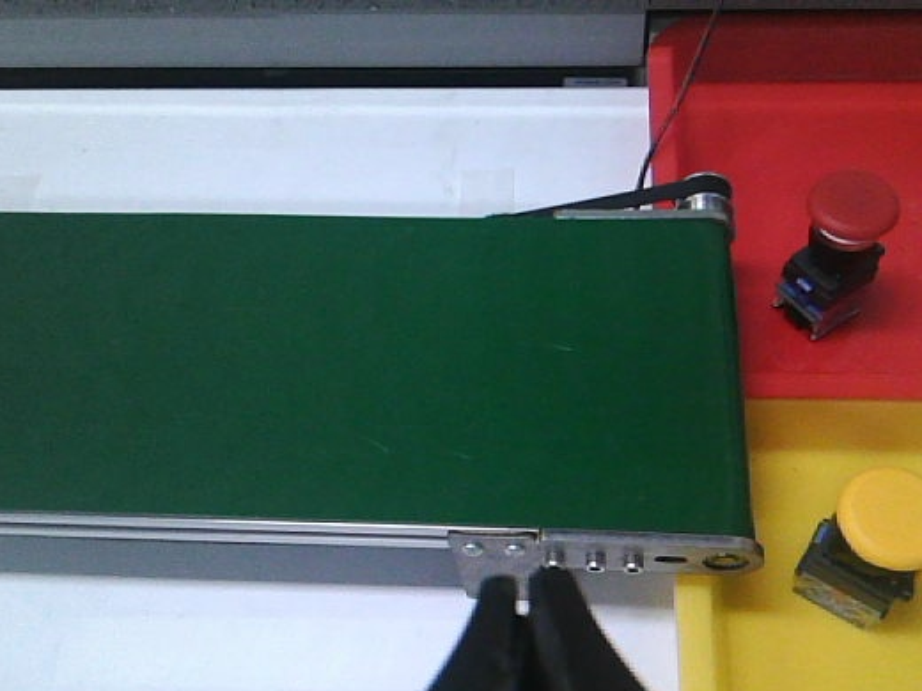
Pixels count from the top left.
To grasp the red button seen at (853, 204), the gripper must open about 3.7 centimetres.
